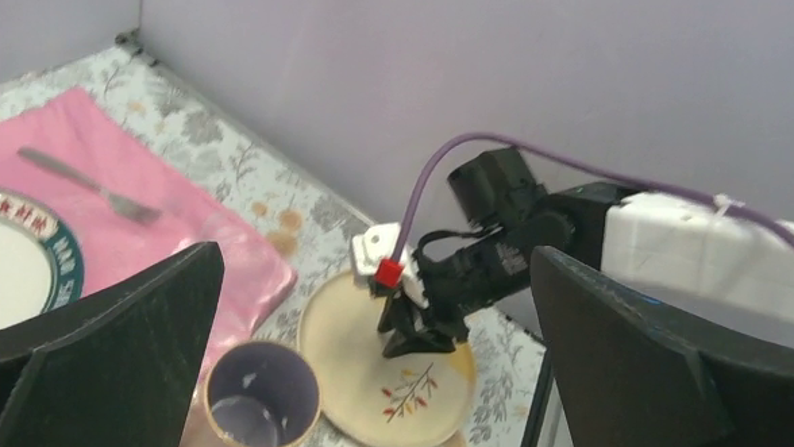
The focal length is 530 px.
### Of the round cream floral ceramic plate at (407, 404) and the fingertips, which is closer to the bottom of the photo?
The round cream floral ceramic plate at (407, 404) is nearer the bottom of the photo than the fingertips.

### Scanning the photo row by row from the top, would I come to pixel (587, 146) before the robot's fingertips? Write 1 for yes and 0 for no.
1.

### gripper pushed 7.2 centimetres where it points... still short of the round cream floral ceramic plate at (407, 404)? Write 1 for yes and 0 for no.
1

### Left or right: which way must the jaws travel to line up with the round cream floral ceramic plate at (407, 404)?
Relative to my fingers, the round cream floral ceramic plate at (407, 404) is on my right.

